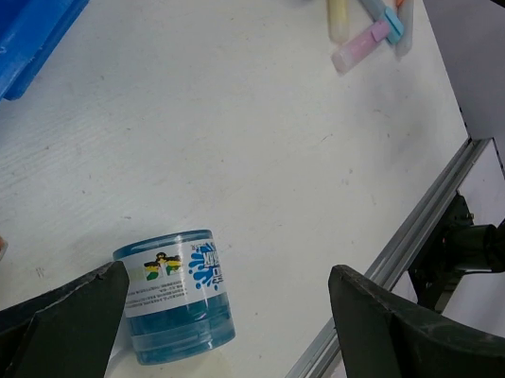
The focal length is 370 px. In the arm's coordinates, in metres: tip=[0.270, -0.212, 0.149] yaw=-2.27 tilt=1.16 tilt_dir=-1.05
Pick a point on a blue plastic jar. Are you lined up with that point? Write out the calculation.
Blue plastic jar: at (178, 314)
Where the gripper would land if lowered straight down: (148, 276)
Offset right in the image ≈ 0.016 m
Offset up in the image ≈ -0.022 m
Image right, in the arm's axes = (cos(yaw), sin(yaw)) = (cos(-2.27), sin(-2.27)) = (-0.644, -0.765)
Image up, in the arm's axes = (-sin(yaw), cos(yaw)) = (0.765, -0.644)
Move = offset right · image right + offset up · image up = 0.016 · (-0.644, -0.765) + (-0.022) · (0.765, -0.644) = (-0.027, 0.002) m
New position = tip + move = (0.270, -0.212) + (-0.027, 0.002) = (0.243, -0.210) m
Distance to move = √((-0.027)² + 0.002²) = 0.027 m
Lined up (within 0.02 m)? 0.027 ≥ 0.02, so no
